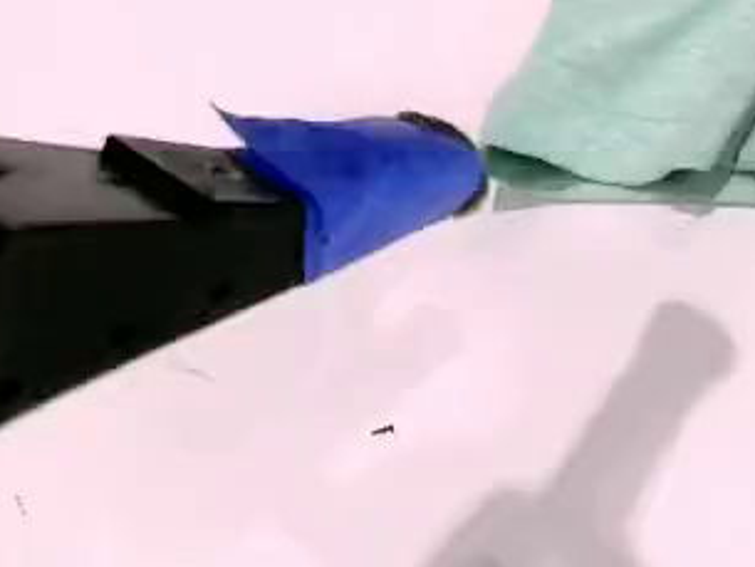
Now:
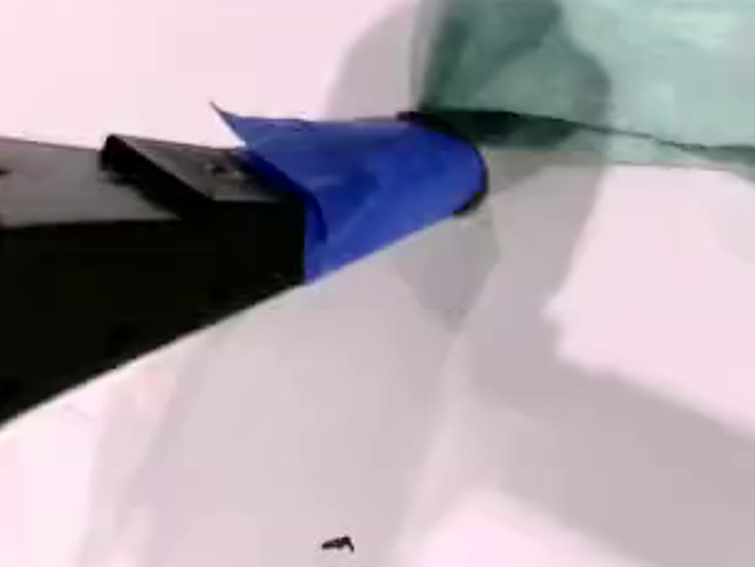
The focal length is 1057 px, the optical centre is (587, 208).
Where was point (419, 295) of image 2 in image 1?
[448, 284]
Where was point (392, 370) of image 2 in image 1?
[424, 329]
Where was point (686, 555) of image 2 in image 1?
[593, 409]
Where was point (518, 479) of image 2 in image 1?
[498, 382]
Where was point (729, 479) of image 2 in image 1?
[621, 364]
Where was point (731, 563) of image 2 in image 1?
[617, 408]
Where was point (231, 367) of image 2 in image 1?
[309, 339]
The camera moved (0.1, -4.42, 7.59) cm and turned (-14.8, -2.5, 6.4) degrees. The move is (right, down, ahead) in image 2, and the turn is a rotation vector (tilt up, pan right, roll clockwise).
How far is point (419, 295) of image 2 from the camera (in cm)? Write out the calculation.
Match in image 1: (448, 284)
Lens distortion: too large to triangulate
Depth ~ 12.1 cm
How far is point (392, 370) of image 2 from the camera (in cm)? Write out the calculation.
Match in image 1: (424, 329)
Lens distortion: too large to triangulate
Depth ~ 12.2 cm
